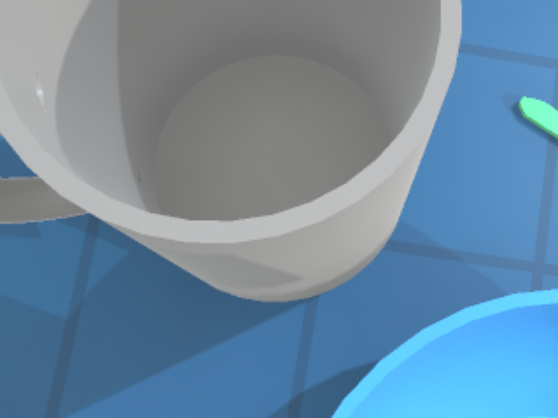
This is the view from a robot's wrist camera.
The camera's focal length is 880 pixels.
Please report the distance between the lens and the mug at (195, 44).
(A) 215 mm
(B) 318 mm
A
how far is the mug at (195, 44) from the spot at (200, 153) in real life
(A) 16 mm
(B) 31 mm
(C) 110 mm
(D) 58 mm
B
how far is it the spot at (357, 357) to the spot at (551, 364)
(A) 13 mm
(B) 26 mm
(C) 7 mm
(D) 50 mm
D
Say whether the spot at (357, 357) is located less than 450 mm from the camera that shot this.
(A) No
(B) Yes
B
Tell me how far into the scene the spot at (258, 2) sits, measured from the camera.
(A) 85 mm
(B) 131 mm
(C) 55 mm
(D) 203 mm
D
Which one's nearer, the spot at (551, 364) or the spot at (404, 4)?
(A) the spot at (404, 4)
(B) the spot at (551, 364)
A
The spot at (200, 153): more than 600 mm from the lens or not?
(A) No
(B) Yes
A
